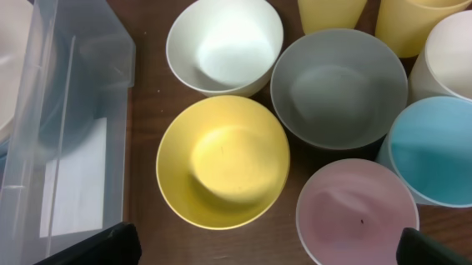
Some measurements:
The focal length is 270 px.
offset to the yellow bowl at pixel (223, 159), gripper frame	1.7 inches left, 2.2 inches down and 7.0 inches forward
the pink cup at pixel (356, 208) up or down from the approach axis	down
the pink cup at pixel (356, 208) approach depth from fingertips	5.2 inches
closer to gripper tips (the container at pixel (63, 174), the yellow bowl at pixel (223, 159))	the yellow bowl
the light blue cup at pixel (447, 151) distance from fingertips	8.3 inches
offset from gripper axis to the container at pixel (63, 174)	8.8 inches left and 3.1 inches down
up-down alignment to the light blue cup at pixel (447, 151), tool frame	1.0 inches down
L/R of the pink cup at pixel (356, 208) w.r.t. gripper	right
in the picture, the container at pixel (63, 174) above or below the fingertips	above
